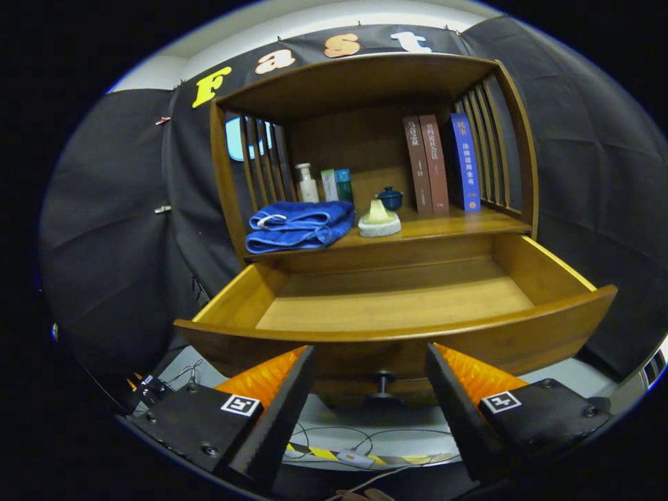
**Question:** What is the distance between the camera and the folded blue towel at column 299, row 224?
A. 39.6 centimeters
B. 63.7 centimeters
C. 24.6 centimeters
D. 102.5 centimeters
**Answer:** A. 39.6 centimeters

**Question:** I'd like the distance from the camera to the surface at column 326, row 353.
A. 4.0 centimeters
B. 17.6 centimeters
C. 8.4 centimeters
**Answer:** B. 17.6 centimeters

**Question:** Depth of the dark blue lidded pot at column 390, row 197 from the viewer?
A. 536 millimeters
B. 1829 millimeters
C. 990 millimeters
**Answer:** A. 536 millimeters

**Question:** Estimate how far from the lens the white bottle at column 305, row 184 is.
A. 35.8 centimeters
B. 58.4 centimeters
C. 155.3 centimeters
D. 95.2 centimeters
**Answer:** B. 58.4 centimeters

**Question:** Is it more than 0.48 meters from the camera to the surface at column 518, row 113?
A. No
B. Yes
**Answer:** A. No

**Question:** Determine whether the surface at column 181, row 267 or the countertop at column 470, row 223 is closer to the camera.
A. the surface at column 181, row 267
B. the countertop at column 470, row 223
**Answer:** B. the countertop at column 470, row 223

